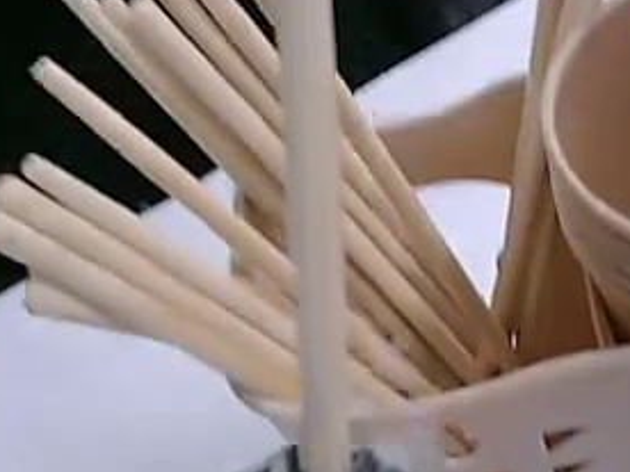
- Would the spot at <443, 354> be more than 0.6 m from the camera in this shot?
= Nope.
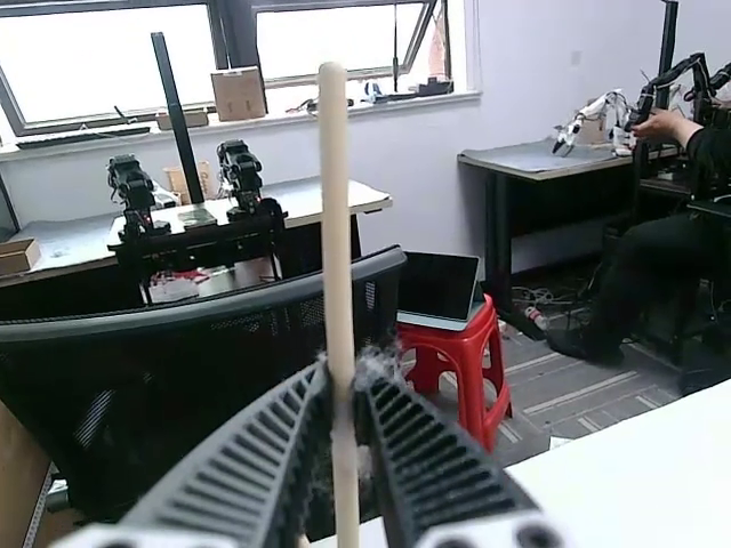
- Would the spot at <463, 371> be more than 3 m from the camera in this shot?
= Nope.
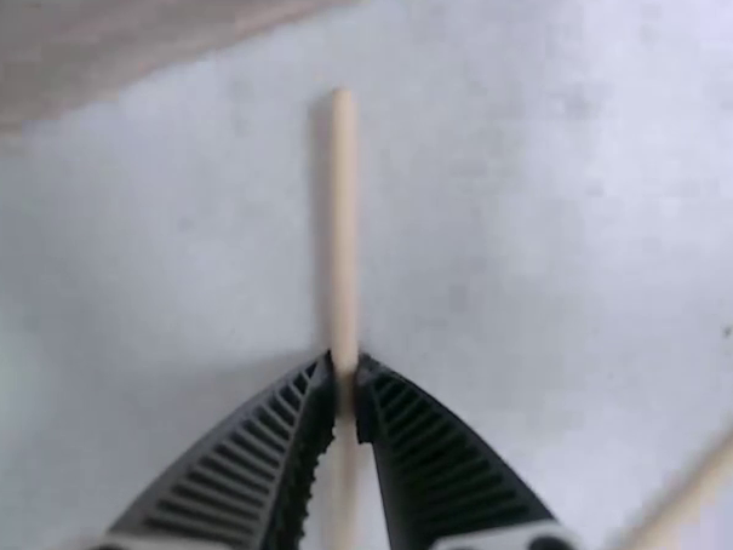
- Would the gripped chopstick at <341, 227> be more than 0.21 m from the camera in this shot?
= Nope.
